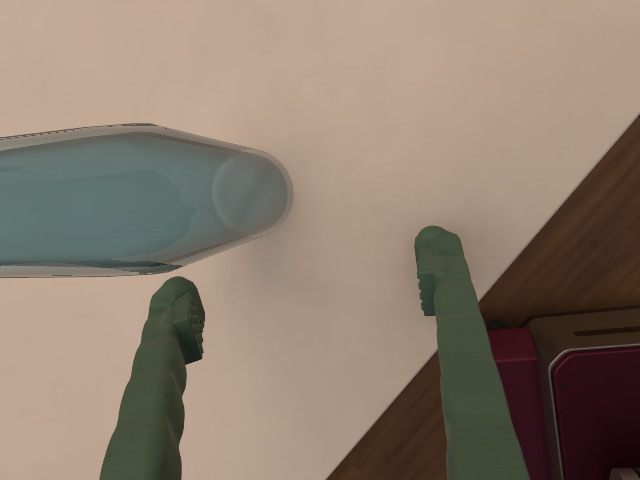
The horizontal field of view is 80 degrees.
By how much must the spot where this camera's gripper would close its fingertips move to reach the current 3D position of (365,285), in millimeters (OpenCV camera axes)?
(30, 8, 30)

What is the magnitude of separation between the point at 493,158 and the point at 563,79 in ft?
0.144

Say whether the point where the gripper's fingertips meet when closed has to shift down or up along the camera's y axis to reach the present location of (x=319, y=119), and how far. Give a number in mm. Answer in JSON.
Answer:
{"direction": "up", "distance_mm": 78}

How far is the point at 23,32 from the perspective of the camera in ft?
0.730

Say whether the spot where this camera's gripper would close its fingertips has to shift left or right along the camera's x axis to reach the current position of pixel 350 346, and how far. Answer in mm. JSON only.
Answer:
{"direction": "right", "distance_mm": 22}

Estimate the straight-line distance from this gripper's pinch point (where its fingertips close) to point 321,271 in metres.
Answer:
0.034

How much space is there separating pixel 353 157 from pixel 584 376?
0.693 m

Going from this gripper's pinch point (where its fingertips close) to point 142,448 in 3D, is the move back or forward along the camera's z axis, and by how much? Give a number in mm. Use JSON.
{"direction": "back", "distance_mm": 93}

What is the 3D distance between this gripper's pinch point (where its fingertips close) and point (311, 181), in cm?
5.5

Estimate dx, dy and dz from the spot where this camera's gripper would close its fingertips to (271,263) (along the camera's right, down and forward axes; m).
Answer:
(-0.021, -0.003, 0.039)

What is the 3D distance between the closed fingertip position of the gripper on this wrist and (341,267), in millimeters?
36

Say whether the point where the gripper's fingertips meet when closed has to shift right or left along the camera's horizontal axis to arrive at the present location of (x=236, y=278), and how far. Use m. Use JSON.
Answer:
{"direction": "left", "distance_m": 0.042}

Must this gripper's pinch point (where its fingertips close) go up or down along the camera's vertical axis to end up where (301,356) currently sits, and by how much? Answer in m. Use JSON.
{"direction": "down", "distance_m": 0.050}

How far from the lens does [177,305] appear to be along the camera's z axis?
5.76 inches

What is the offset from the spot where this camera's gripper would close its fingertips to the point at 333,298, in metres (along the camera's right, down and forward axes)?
(0.013, 0.016, 0.035)

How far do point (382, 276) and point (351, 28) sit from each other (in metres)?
0.125

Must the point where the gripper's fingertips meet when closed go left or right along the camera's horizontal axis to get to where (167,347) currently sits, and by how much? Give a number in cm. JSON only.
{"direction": "left", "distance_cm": 4.2}

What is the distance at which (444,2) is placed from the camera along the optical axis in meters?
0.176

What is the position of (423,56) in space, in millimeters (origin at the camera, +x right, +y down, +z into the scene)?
(49, -87, 181)

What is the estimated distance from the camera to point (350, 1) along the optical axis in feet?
0.604
